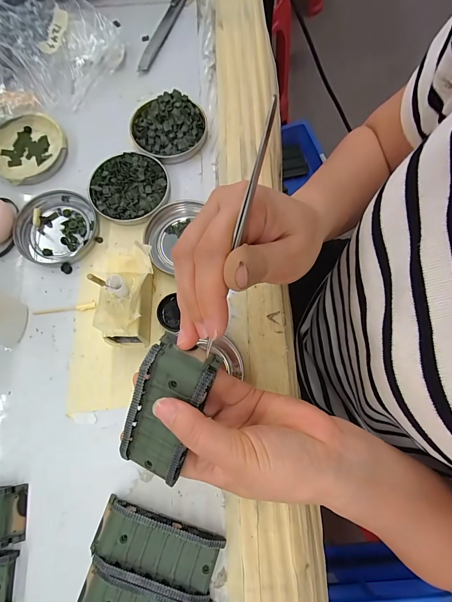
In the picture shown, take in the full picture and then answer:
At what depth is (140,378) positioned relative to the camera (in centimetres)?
17.4

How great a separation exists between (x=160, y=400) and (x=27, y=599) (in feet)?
0.693

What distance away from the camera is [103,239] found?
0.309 metres

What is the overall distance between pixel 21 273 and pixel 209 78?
299mm

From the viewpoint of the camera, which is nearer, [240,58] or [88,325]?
[88,325]

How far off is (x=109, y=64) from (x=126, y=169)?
13.9 centimetres

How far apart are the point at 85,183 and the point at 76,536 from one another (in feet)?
1.093

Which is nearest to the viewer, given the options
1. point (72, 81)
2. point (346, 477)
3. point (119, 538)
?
point (346, 477)

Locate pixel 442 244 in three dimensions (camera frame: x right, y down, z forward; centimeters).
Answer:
(13.2, -3.0, 18.4)

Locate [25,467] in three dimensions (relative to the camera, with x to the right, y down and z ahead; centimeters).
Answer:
(-16.9, 14.4, 22.8)

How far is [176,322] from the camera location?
27.0cm

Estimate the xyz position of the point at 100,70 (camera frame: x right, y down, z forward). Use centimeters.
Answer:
(-13.6, -23.9, 37.6)

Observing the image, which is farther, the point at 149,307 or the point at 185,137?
the point at 185,137

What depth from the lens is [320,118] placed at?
6.166ft

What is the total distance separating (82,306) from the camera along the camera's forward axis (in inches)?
11.02

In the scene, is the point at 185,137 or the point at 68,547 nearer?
the point at 68,547

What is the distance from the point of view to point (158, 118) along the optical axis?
352 millimetres

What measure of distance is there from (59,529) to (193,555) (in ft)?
0.367

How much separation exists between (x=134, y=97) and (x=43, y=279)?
9.17 inches

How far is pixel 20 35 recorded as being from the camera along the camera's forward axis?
0.377m

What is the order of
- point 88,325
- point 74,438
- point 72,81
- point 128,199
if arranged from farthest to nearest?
point 72,81 → point 128,199 → point 88,325 → point 74,438

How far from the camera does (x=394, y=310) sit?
0.655 feet

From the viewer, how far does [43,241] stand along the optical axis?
31.1 cm
